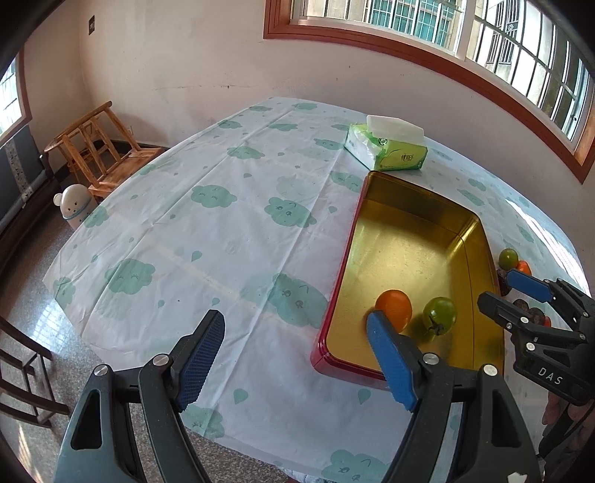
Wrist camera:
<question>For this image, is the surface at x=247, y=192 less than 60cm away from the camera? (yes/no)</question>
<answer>yes</answer>
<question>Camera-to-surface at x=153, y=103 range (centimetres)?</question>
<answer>about 106.8cm</answer>
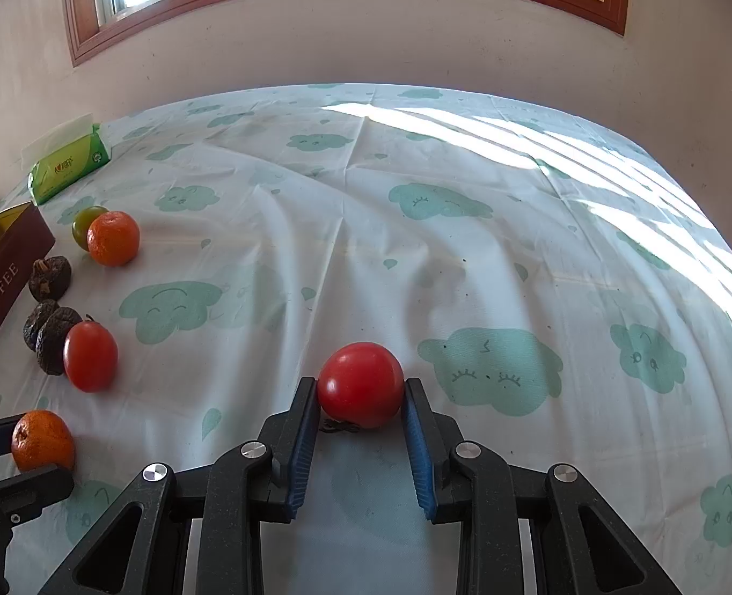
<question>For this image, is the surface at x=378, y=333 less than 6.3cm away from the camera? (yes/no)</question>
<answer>no</answer>
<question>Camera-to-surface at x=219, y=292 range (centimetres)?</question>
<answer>about 16.6cm</answer>
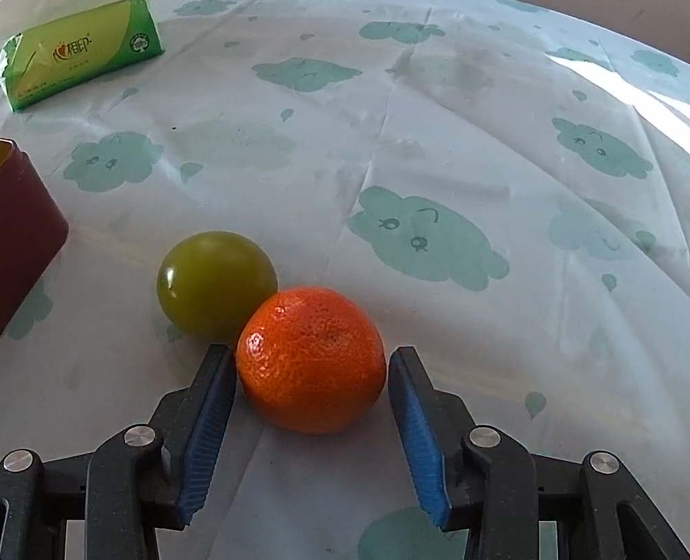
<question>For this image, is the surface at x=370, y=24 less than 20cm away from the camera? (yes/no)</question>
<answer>no</answer>
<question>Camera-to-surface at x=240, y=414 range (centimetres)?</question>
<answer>about 12.2cm</answer>
